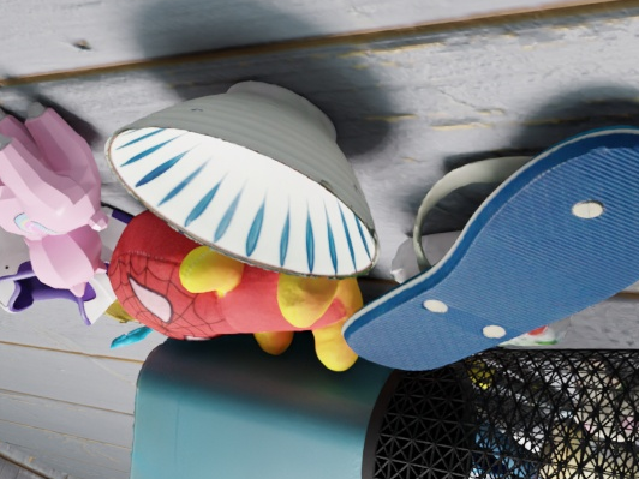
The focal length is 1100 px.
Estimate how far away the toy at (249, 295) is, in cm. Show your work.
Edge pixels: (106, 272), (357, 354)
Actual span ≈ 21.0 cm
Span in pixels = √((357 − 106)² + (354 − 272)²) = 264 px
Distance = focal length × actual span ÷ span in pixels = 1100 × 21.0 ÷ 264 = 87.5 cm
